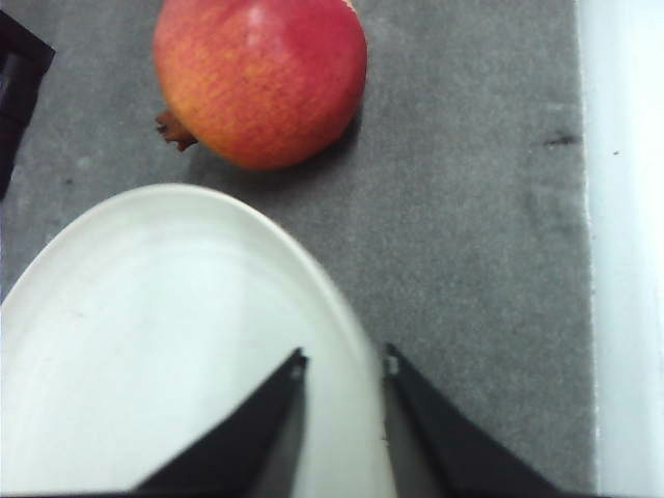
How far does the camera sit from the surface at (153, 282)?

The camera depth at the surface at (153, 282) is 196 mm.

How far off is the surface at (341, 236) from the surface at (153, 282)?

Taking depth into account, the surface at (153, 282) and the surface at (341, 236) are 81 mm apart.

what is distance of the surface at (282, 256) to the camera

The camera is separated from the surface at (282, 256) by 164 mm.

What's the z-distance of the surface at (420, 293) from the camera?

The depth of the surface at (420, 293) is 175 mm.

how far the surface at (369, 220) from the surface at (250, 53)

The straight-line distance between the surface at (369, 220) and the surface at (250, 53) is 76 mm.

